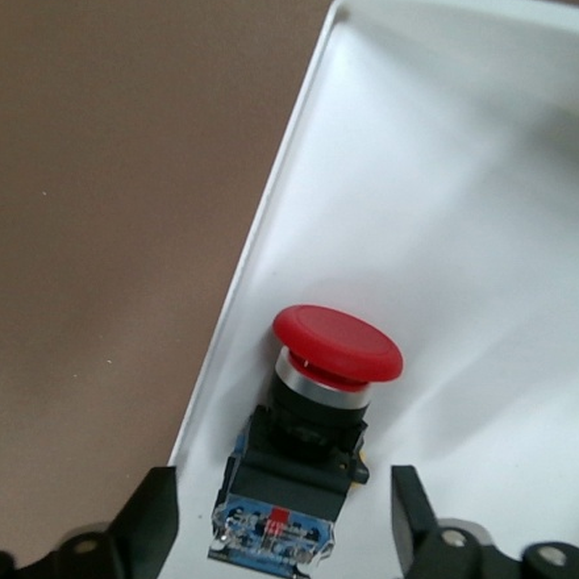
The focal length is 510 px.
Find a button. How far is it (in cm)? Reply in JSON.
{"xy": [338, 345], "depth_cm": 14.0}
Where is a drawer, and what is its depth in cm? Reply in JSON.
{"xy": [524, 246], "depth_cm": 15.8}
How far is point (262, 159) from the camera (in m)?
0.30
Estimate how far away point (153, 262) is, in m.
0.31
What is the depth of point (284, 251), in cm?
15.6
